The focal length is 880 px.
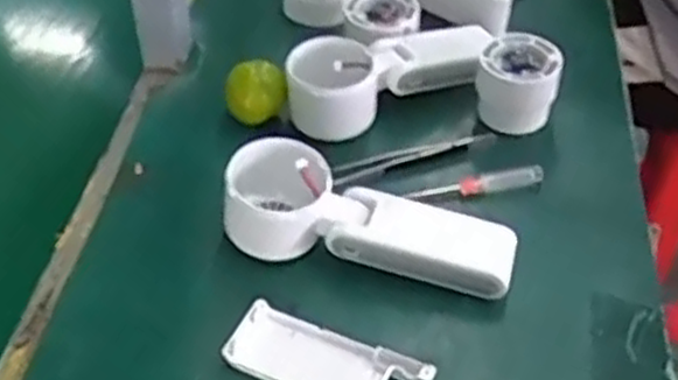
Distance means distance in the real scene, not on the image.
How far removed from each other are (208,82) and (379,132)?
0.14 meters

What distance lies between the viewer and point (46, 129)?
0.89 meters

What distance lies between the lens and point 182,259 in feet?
1.71

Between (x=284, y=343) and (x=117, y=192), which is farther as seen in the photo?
(x=117, y=192)

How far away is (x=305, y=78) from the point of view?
578 millimetres

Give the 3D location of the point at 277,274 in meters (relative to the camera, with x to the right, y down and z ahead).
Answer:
(-0.036, 0.049, 0.515)

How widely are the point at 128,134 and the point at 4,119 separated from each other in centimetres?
32.9

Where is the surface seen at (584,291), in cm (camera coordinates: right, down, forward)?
(13.9, 5.8, 49.4)

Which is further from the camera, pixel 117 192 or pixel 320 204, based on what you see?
pixel 117 192

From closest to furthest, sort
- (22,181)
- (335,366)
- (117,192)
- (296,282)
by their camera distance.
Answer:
1. (335,366)
2. (296,282)
3. (117,192)
4. (22,181)

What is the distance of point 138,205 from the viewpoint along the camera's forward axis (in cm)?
55.5

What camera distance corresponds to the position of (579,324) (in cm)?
48.5

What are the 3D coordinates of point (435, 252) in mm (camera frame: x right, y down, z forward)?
(54, 35, 491)

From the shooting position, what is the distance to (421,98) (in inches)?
24.63

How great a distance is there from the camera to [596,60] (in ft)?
2.13

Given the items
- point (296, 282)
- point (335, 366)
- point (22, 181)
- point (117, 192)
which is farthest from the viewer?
point (22, 181)

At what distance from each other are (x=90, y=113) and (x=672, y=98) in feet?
2.08

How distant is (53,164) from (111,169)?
13.53 inches

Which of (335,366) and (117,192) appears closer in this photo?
(335,366)

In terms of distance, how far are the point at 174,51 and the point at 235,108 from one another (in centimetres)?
8.5

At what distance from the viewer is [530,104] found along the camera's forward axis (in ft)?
1.91

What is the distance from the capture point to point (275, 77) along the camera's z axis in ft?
1.94

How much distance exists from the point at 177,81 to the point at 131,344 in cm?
23.8
